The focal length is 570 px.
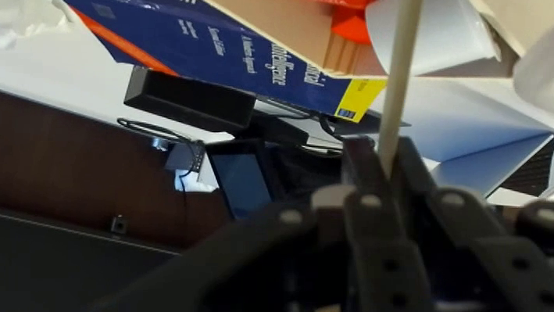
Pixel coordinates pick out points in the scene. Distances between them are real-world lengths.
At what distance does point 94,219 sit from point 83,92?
569mm

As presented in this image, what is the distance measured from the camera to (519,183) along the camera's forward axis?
863 millimetres

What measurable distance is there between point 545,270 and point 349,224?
0.037m

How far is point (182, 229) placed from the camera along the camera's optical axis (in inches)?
68.38

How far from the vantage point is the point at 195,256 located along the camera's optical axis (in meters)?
0.108

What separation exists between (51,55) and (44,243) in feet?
2.423

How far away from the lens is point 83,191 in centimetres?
161.1

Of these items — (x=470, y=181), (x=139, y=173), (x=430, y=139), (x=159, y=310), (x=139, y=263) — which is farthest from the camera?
(x=139, y=173)

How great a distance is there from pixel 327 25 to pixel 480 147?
1.549 ft

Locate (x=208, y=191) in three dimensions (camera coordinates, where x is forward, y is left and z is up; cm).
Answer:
(168.6, 20.1, -10.1)

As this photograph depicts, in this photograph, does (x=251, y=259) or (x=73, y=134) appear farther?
(x=73, y=134)

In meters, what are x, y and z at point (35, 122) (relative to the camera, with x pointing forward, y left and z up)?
(1.567, 0.663, 0.093)

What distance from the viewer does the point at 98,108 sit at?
135.8 cm

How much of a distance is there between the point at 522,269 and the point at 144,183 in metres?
1.654

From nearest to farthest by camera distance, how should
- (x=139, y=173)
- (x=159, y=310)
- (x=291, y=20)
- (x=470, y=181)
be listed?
(x=159, y=310) → (x=291, y=20) → (x=470, y=181) → (x=139, y=173)

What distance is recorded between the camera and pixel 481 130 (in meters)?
0.669

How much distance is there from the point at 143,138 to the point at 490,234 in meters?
1.650

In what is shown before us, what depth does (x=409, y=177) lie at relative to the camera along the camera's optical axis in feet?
0.469

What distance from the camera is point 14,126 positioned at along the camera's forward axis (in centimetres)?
154.2

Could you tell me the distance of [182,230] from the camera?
1.737 m

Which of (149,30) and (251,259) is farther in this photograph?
(149,30)

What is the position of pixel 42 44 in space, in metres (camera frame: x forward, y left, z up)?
(0.800, 0.332, 0.158)

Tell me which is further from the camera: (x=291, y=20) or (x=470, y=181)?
(x=470, y=181)
